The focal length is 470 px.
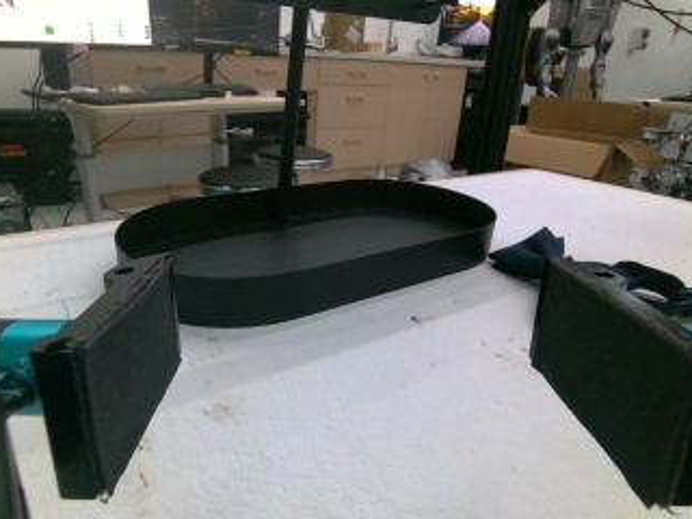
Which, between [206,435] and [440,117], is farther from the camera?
[440,117]

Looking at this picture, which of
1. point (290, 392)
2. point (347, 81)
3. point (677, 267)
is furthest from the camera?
point (347, 81)

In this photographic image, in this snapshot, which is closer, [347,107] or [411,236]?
[411,236]

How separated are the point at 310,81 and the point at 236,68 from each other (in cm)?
54.4

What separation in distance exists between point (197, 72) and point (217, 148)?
0.703 meters

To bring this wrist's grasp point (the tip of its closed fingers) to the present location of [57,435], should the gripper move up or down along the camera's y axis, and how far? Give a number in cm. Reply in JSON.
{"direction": "down", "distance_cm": 1.7}

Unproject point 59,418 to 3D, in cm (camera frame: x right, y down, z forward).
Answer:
(-3.9, 2.2, 6.1)

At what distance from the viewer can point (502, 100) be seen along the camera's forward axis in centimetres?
148.2

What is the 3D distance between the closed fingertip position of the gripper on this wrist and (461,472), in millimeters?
101

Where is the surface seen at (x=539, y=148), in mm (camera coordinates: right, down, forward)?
(821, -476, 2067)

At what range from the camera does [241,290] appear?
0.244m

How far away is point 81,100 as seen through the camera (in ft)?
4.277

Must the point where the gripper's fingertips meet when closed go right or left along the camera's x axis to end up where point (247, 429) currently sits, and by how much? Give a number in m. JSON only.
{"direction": "left", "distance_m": 0.040}

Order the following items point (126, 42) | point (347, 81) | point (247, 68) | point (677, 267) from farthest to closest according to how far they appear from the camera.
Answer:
1. point (347, 81)
2. point (247, 68)
3. point (126, 42)
4. point (677, 267)

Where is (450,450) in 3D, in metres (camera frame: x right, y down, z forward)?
(0.040, 0.074, 0.184)

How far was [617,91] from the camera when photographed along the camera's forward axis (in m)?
4.552

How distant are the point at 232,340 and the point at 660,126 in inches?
174.13

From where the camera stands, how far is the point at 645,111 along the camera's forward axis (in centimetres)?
194.0

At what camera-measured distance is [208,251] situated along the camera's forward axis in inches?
13.56

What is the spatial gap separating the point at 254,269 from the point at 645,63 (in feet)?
17.370

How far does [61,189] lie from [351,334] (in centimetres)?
274.3

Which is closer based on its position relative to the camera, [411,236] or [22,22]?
[411,236]

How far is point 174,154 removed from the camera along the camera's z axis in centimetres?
190.0

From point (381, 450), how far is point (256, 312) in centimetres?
10.5

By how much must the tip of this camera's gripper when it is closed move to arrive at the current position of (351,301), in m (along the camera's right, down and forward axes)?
(0.002, 0.018, 0.174)

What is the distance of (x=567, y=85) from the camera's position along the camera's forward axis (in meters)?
3.480

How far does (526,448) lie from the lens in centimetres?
18.8
